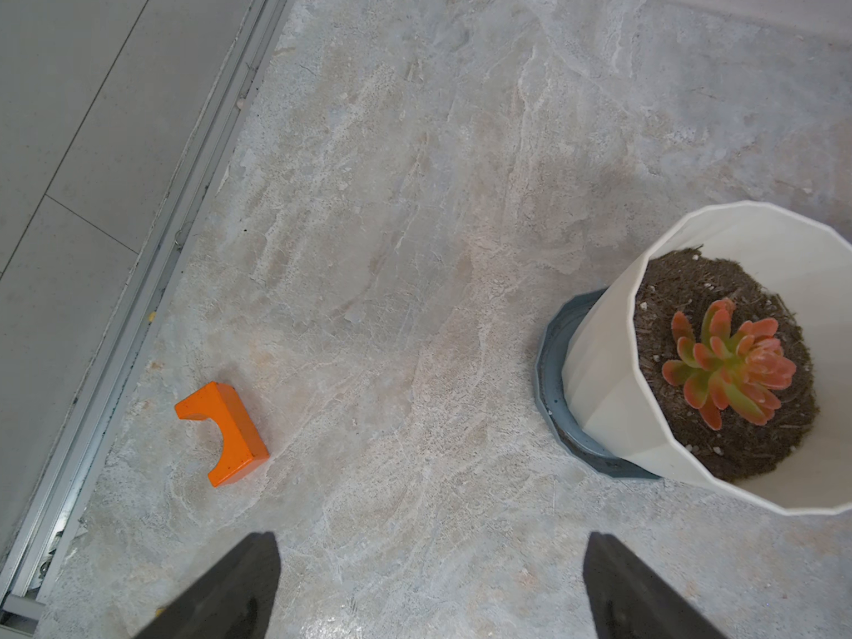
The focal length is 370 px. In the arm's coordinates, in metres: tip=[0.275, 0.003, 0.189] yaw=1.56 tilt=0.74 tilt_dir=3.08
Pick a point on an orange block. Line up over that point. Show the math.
Orange block: pixel (215, 403)
Spot straight below the gripper: (420, 480)
Gap right in the picture ≈ -0.141 m
Gap up in the picture ≈ 0.049 m
Picture right, in the arm's axes = (cos(yaw), sin(yaw)) = (cos(1.56), sin(1.56)) = (0.011, 1.000)
Picture up, in the arm's axes = (-sin(yaw), cos(yaw)) = (-1.000, 0.011)
Move = gap right × picture right + gap up × picture up = -0.141 × (0.011, 1.000) + 0.049 × (-1.000, 0.011) = (-0.051, -0.140) m
Goal = tip + move = (0.275, 0.003) + (-0.051, -0.140) = (0.224, -0.137) m
Length of the move = √((-0.051)² + (-0.140)²) = 0.149 m
Lined up before the move (within 0.02 m)? 0.149 ≥ 0.02, so no
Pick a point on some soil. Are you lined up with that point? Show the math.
Soil: pixel (686, 280)
Spot straight below the gripper: (420, 480)
Gap right in the picture ≈ 0.158 m
Gap up in the picture ≈ 0.112 m
Picture right, in the arm's axes = (cos(yaw), sin(yaw)) = (cos(1.56), sin(1.56)) = (0.011, 1.000)
Picture up, in the arm's axes = (-sin(yaw), cos(yaw)) = (-1.000, 0.011)
Move = gap right × picture right + gap up × picture up = 0.158 × (0.011, 1.000) + 0.112 × (-1.000, 0.011) = (-0.110, 0.159) m
Goal = tip + move = (0.275, 0.003) + (-0.110, 0.159) = (0.165, 0.162) m
Length of the move = √((-0.110)² + 0.159²) = 0.193 m
Lined up (within 0.02 m)? 0.193 ≥ 0.02, so no
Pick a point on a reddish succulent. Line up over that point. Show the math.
Reddish succulent: pixel (731, 370)
Spot straight below the gripper: (420, 480)
Gap right in the picture ≈ 0.159 m
Gap up in the picture ≈ 0.058 m
Picture right, in the arm's axes = (cos(yaw), sin(yaw)) = (cos(1.56), sin(1.56)) = (0.011, 1.000)
Picture up, in the arm's axes = (-sin(yaw), cos(yaw)) = (-1.000, 0.011)
Move = gap right × picture right + gap up × picture up = 0.159 × (0.011, 1.000) + 0.058 × (-1.000, 0.011) = (-0.056, 0.160) m
Goal = tip + move = (0.275, 0.003) + (-0.056, 0.160) = (0.219, 0.163) m
Length of the move = √((-0.056)² + 0.160²) = 0.170 m
Lined up before the move (within 0.02 m)? 0.170 ≥ 0.02, so no
